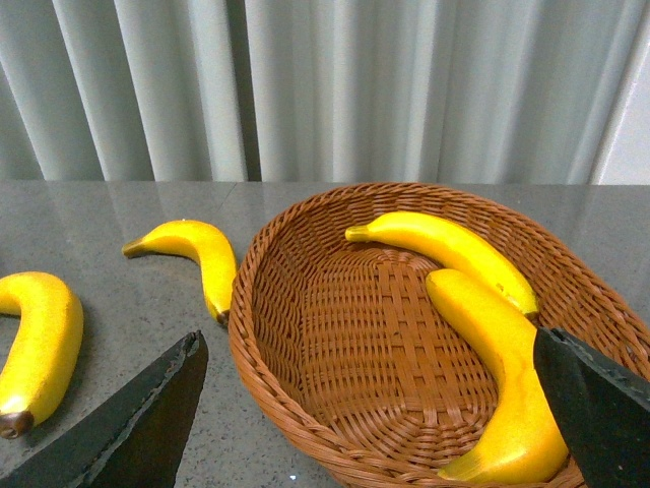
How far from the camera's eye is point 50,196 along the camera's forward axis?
59.4 cm

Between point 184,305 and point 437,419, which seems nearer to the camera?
point 437,419

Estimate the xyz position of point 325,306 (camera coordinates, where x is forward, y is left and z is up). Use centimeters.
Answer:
(34.6, 0.0, -4.9)

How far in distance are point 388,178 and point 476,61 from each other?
0.696ft

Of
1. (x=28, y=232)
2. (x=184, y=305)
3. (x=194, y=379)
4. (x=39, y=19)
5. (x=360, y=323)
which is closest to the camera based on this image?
(x=194, y=379)

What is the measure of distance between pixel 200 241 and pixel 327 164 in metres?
0.31

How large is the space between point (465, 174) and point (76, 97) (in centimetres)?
62.0

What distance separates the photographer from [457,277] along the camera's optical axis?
330mm

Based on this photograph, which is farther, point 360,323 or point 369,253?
point 369,253

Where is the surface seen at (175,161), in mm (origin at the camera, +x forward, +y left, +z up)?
(646, 241, 141)

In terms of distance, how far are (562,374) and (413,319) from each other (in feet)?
0.80

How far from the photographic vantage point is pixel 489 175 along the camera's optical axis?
647 millimetres

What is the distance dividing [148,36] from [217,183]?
220 millimetres

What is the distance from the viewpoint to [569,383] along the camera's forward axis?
3.42 inches

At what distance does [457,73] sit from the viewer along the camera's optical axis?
1.942ft

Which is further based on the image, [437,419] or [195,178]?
[195,178]

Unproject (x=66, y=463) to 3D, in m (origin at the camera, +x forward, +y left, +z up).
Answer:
(0.060, 0.039, -0.032)

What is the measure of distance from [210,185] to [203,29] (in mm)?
216

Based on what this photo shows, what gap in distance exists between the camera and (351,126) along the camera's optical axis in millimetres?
608

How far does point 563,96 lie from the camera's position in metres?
0.60

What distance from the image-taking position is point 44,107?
59.9cm

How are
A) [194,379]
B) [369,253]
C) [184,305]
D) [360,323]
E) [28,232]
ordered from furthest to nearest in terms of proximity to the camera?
[28,232]
[369,253]
[184,305]
[360,323]
[194,379]

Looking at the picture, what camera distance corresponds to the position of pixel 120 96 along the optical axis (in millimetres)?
604
